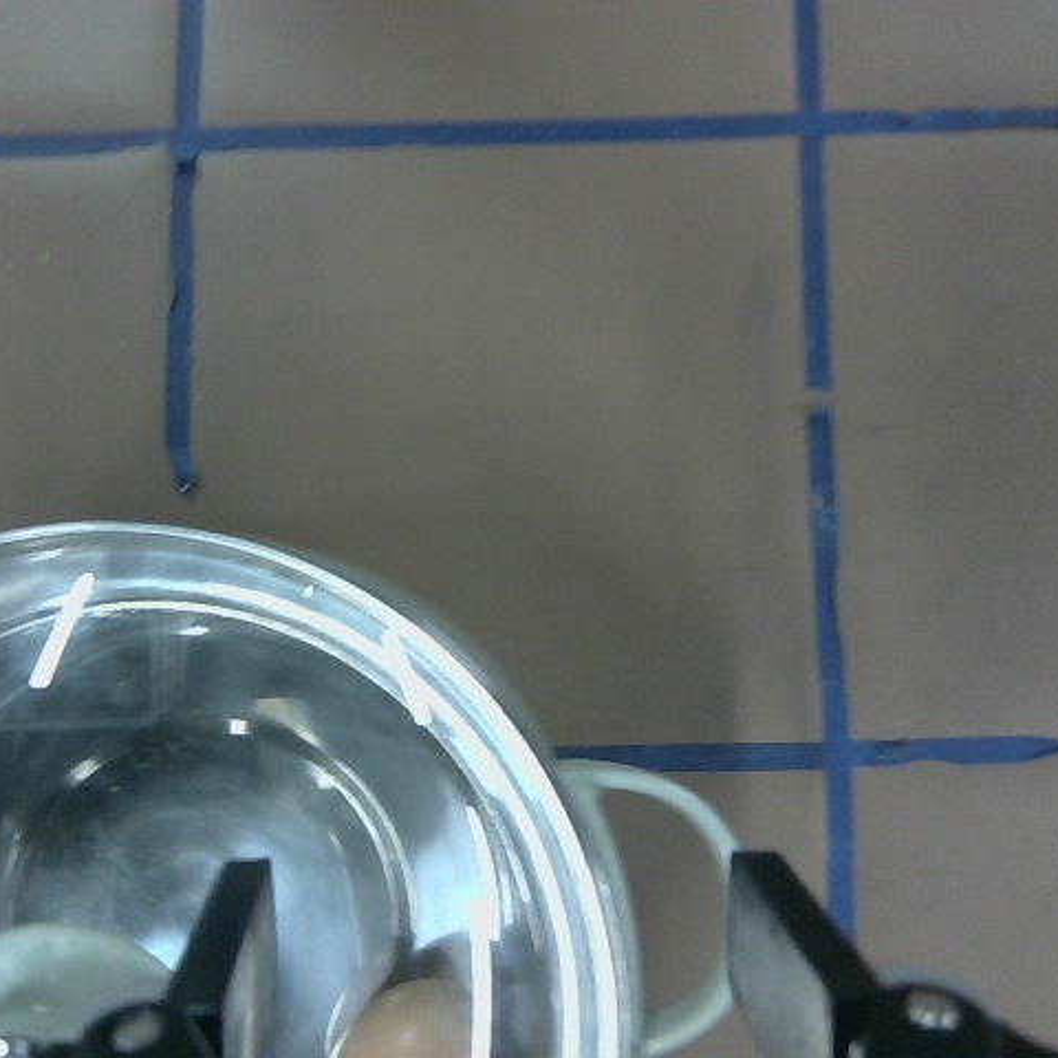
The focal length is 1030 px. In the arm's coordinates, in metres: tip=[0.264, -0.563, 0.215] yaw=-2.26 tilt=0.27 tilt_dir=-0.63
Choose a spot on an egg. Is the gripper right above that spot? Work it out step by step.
Egg: pixel (419, 1019)
Where the gripper would land: (476, 815)
Gap right in the picture ≈ -0.018 m
Gap up in the picture ≈ -0.064 m
Picture right, in the arm's axes = (cos(yaw), sin(yaw)) = (cos(-2.26), sin(-2.26)) = (-0.636, -0.772)
Picture up, in the arm's axes = (-sin(yaw), cos(yaw)) = (0.772, -0.636)
Move = gap right × picture right + gap up × picture up = -0.018 × (-0.636, -0.772) + (-0.064) × (0.772, -0.636) = (-0.038, 0.055) m
Goal = tip + move = (0.264, -0.563) + (-0.038, 0.055) = (0.226, -0.508) m
Length of the move = √((-0.038)² + 0.055²) = 0.067 m
Lined up (within 0.02 m)? 0.067 ≥ 0.02, so no
